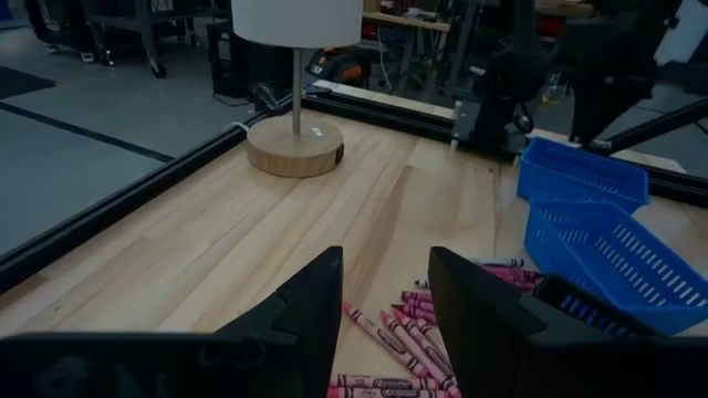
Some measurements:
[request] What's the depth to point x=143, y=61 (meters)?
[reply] around 3.471m
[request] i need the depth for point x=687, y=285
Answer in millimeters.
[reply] around 326mm
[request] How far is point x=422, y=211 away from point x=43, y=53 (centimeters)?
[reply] around 443.7cm
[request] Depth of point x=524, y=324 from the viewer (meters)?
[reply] around 0.061m
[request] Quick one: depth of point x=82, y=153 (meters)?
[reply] around 2.027m
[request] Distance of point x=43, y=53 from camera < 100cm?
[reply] no
